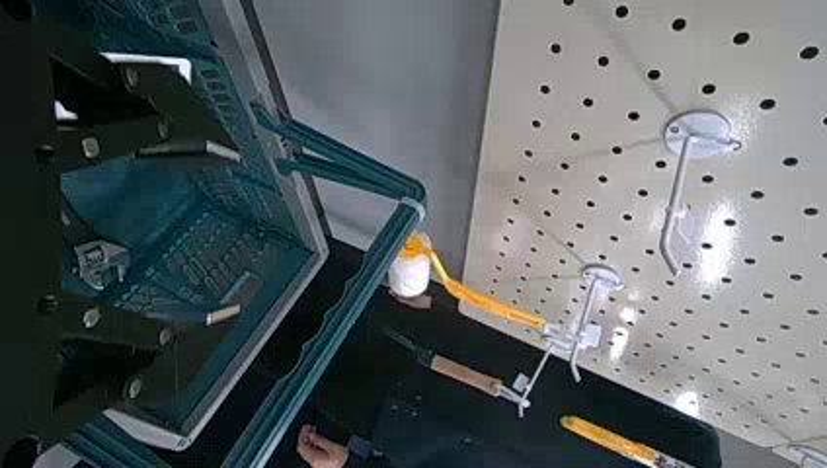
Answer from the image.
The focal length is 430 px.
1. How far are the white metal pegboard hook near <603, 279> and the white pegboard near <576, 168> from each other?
distance from the white metal pegboard hook near <603, 279> to the white pegboard near <576, 168> is roughly 131 mm
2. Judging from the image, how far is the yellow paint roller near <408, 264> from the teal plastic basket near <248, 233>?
The real-world distance between the yellow paint roller near <408, 264> and the teal plastic basket near <248, 233> is approximately 169 mm.
